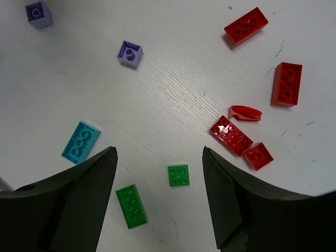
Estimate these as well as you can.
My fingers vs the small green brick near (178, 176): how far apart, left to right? Right 2.2 cm.
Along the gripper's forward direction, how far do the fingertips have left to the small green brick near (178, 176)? Approximately 6.3 cm.
